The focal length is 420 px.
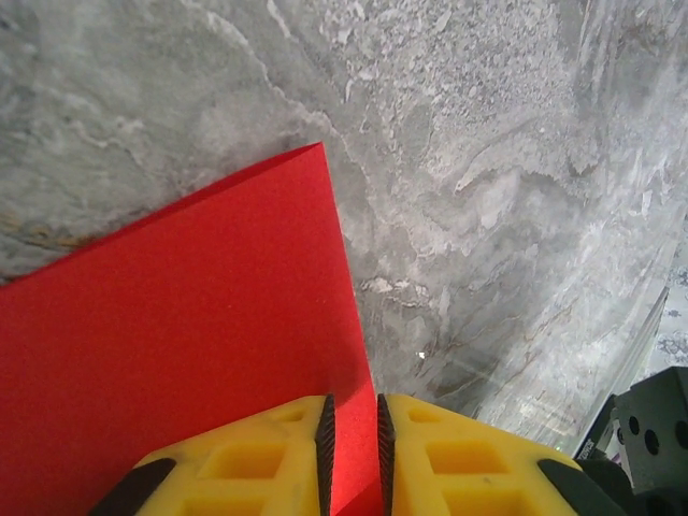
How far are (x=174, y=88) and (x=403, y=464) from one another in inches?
2.39

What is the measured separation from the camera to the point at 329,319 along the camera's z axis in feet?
0.280

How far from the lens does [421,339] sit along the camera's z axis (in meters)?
0.119

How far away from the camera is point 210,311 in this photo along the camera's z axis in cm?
6.5

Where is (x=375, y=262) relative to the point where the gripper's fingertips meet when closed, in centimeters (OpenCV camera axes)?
(0.5, -3.4, 0.2)

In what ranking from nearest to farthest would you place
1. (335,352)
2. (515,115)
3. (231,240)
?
(231,240), (335,352), (515,115)

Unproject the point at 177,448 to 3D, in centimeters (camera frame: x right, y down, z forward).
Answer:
(-2.7, 3.0, 6.5)

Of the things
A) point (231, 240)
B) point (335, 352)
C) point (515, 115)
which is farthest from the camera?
point (515, 115)

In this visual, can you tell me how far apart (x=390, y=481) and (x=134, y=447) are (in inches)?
1.60

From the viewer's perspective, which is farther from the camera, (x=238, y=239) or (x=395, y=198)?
(x=395, y=198)

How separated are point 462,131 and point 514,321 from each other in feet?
0.309

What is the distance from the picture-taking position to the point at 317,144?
7.1 cm

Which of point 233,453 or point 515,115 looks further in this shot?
point 515,115

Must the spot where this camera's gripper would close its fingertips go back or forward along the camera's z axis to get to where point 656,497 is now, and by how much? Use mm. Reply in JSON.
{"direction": "forward", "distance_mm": 20}

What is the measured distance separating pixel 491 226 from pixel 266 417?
3.55 inches

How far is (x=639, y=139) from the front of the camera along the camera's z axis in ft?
0.770

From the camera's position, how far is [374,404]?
10.8 centimetres

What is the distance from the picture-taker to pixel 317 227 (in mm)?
76

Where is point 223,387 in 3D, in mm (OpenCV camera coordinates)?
(-21, 22, 71)

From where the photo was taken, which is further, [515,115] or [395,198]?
[515,115]

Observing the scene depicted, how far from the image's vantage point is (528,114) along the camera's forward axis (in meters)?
0.128

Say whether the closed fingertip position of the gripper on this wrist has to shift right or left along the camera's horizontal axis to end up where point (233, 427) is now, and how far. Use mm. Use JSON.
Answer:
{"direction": "left", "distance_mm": 21}

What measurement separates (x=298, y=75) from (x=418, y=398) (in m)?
0.098

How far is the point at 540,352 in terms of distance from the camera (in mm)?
208

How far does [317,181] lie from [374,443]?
76mm

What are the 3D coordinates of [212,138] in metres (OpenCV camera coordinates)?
(-0.020, -0.017, 0.060)

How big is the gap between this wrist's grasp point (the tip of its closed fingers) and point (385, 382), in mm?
20
